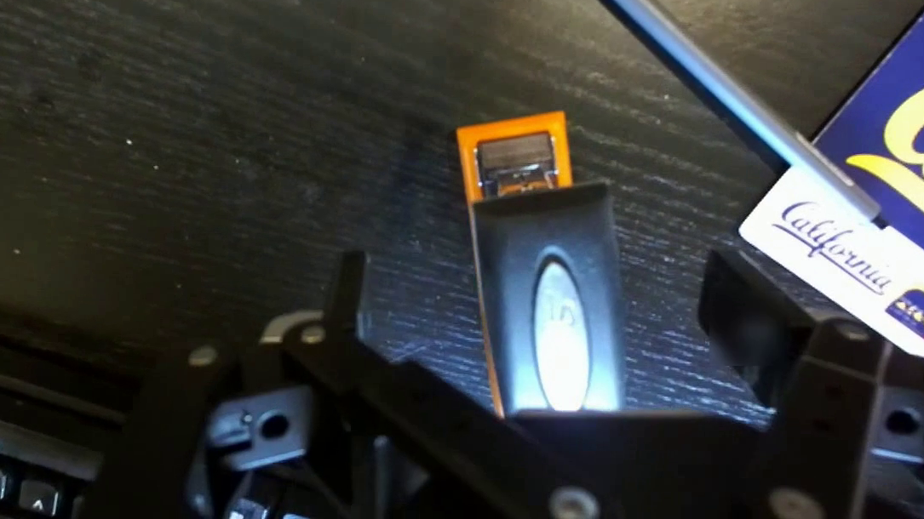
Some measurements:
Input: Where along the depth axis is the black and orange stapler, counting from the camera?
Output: 136 mm.
